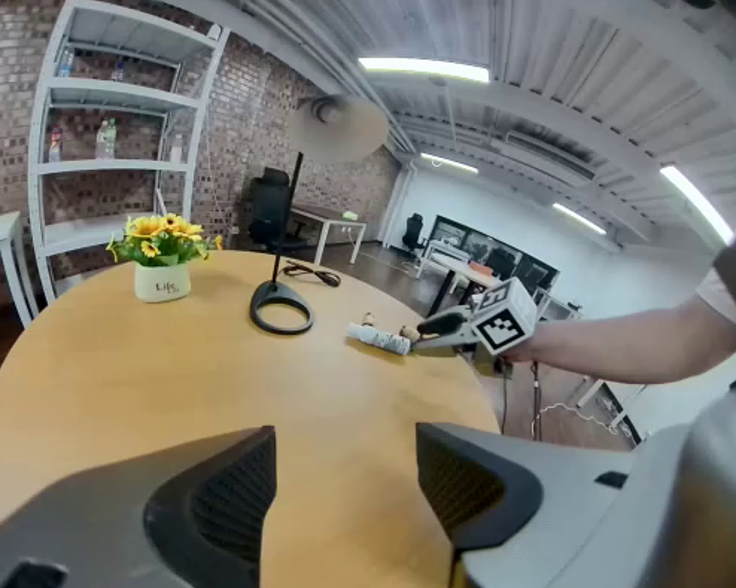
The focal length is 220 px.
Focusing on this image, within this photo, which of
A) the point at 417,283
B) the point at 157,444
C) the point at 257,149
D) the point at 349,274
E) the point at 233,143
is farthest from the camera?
the point at 417,283

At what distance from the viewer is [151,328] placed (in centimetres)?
29.8

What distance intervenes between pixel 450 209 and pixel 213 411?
6130 millimetres

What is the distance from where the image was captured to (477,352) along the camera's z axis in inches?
13.44

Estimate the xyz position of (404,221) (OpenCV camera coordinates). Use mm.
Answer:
(991, -1958, 5941)

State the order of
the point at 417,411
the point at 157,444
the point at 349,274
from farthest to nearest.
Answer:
the point at 349,274 → the point at 417,411 → the point at 157,444

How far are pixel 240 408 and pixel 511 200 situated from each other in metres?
6.311

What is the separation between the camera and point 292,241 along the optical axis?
2303 mm

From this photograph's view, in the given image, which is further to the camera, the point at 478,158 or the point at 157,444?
the point at 478,158

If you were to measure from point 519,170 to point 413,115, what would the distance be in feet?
7.970

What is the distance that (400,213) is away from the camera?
5946 mm

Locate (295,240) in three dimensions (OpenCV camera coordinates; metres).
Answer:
(-0.783, -0.600, 2.366)

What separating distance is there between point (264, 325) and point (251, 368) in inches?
4.50

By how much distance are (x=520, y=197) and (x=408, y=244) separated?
2.956 metres

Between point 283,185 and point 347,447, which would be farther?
point 283,185

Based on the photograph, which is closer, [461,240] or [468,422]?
[468,422]

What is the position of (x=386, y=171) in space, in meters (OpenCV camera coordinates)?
(0.495, -2.993, 5.214)

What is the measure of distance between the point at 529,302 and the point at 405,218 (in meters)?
6.018

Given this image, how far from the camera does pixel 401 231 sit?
604.2 cm

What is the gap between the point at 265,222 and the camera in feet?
6.586

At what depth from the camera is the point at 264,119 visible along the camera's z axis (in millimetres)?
1997

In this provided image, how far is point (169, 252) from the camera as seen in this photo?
1.118 ft

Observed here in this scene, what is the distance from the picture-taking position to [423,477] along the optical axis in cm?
8.0
